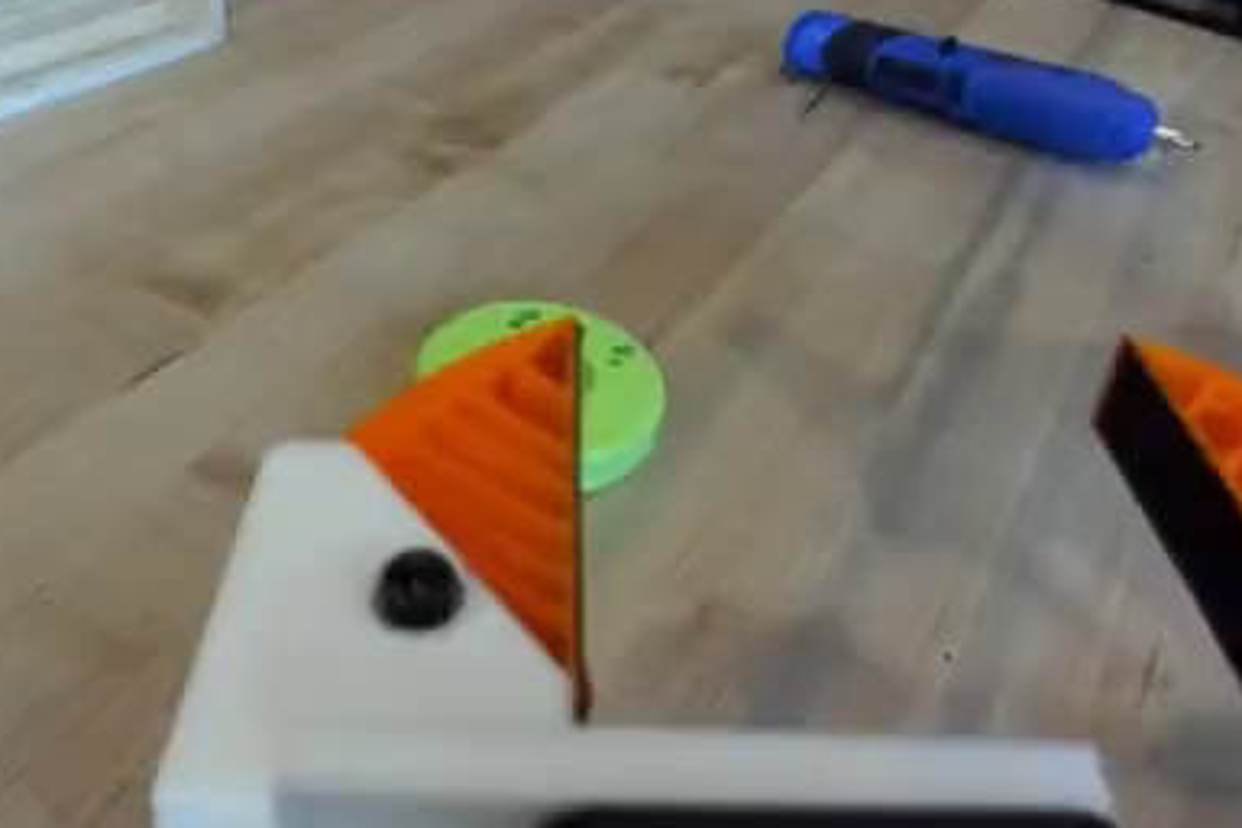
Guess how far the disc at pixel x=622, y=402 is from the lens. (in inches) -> About 16 in.
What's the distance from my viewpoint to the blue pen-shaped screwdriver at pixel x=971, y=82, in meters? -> About 0.66 m.
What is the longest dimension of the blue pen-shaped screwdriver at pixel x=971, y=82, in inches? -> About 9 in.
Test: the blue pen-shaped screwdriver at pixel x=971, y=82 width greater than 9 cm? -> No.
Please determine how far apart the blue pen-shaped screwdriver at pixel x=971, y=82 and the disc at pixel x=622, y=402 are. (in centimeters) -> About 36 cm.
